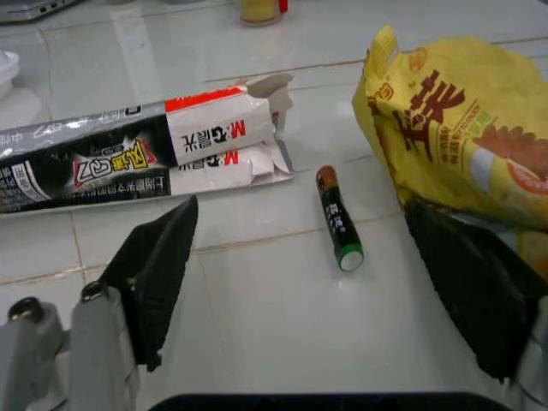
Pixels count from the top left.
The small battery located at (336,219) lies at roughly 11 cm from the camera.
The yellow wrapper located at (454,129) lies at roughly 9 cm from the camera.
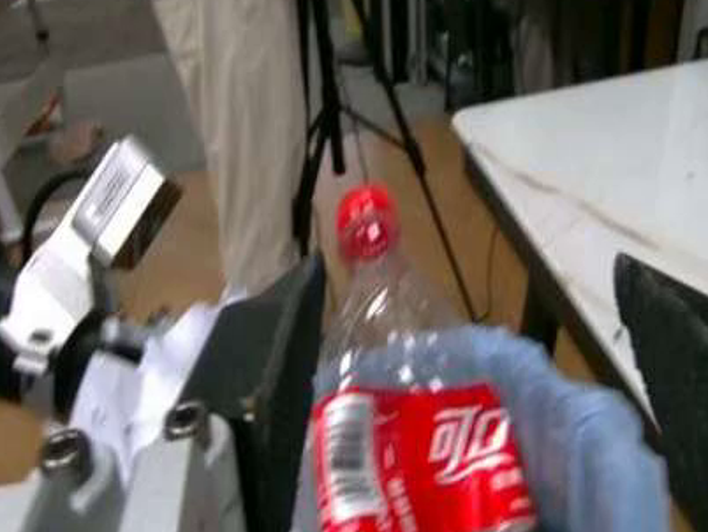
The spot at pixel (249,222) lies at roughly 121 cm from the camera.
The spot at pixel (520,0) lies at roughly 217 cm from the camera.
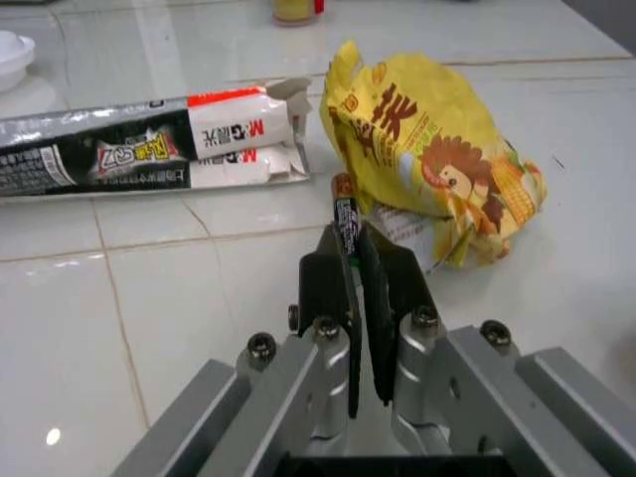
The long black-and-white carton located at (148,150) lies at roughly 16 cm from the camera.
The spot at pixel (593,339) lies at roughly 11 cm from the camera.
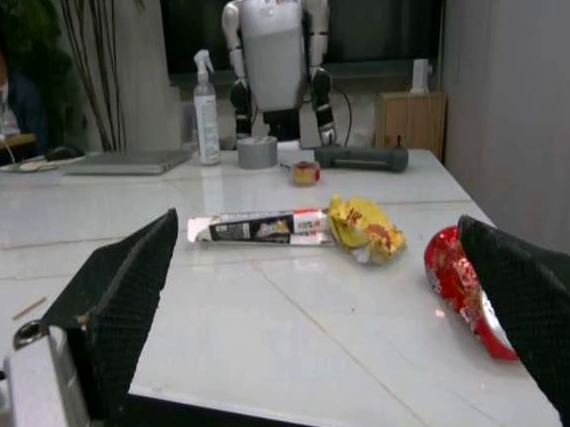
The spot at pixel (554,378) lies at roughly 8 cm from the camera.
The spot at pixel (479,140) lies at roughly 104 cm from the camera.
